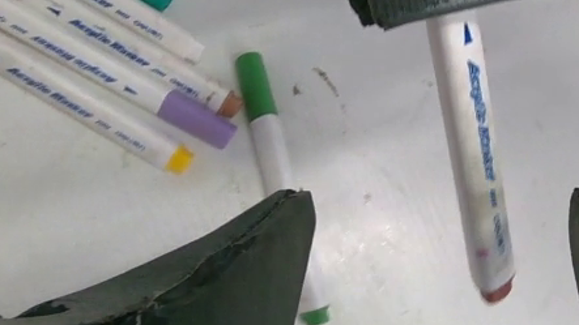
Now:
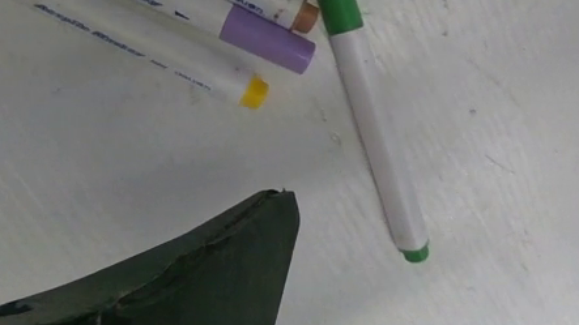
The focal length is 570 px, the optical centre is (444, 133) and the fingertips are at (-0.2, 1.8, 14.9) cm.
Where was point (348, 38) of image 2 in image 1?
[265, 121]
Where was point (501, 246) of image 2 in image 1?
[397, 323]
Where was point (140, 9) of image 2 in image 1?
[95, 86]
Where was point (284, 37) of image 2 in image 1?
[212, 116]
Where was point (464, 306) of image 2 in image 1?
out of view
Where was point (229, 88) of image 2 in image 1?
[160, 149]
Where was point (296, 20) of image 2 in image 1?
[223, 105]
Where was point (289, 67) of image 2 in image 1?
[212, 143]
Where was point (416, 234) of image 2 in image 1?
[318, 295]
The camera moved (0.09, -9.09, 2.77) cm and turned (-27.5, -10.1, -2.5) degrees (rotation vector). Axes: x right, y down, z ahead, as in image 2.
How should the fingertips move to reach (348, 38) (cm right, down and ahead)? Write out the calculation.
Match in image 1: (265, 121)
Lens distortion: small
Corrected for the turn = (265, 121) rotated by (27.5, 10.1, 2.5) degrees = (363, -180)
Shift in y = -180 - 38 = -218 px
Pixels from centre = -180 - 133 = -313 px
Depth = (focal length * move down - pixels from centre * move ahead) / shift = (570 * (-9.09) - (-313) * 2.77) / (-218) = (-5181.3 - (-867.01)) / (-218) = -4314.29 / (-218) = 19.8 cm
Right of the camera = (x - centre x) * depth / focal length = (348 - 444) * 19.8 / 570 = -3.3 cm
Down from the camera = (y - centre y) * depth / focal length = (38 - 133) * 19.8 / 570 = -3.3 cm
Offset = (right, down, depth) - fingertips = (-3.3, -3.3, 19.8) - (-0.2, 1.8, 14.9) = (-3.1, -5.1, 4.9) cm
If I closed now, would that point be between the fingertips? no
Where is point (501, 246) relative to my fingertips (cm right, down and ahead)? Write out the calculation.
Match in image 1: (397, 323)
Lens distortion: small
Corrected for the turn = (397, 323) rotated by (27.5, 10.1, 2.5) degrees = (498, 42)
Shift in y = 42 - 246 = -204 px
Pixels from centre = 42 - 133 = -91 px
Depth = (focal length * move down - pixels from centre * move ahead) / shift = (570 * (-9.09) - (-91) * 2.77) / (-204) = (-5181.3 - (-252.07)) / (-204) = -4929.23 / (-204) = 24.2 cm
Right of the camera = (x - centre x) * depth / focal length = (501 - 444) * 24.2 / 570 = 2.4 cm
Down from the camera = (y - centre y) * depth / focal length = (246 - 133) * 24.2 / 570 = 4.8 cm
Offset = (right, down, depth) - fingertips = (2.4, 4.8, 24.2) - (-0.2, 1.8, 14.9) = (2.6, 3.0, 9.3) cm
If I closed now, would that point be between the fingertips? no
